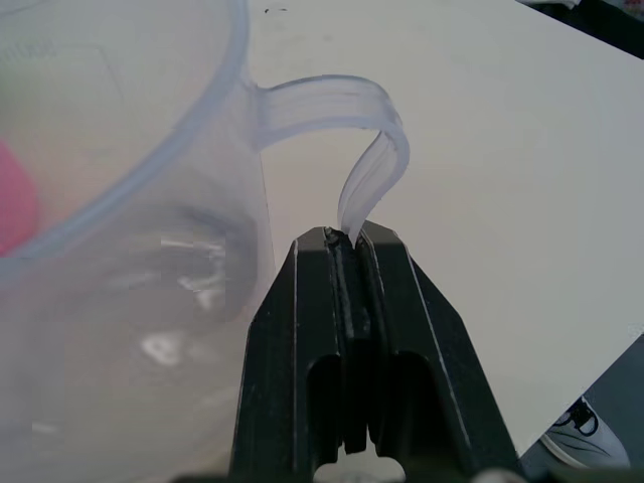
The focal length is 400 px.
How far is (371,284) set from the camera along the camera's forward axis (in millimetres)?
67

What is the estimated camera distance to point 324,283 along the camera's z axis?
0.215 ft

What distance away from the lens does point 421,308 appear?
63mm

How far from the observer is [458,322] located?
0.205ft

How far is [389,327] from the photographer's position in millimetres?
61

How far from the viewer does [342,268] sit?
71 millimetres

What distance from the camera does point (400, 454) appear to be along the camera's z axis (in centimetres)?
6.3

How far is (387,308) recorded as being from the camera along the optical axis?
0.205 ft
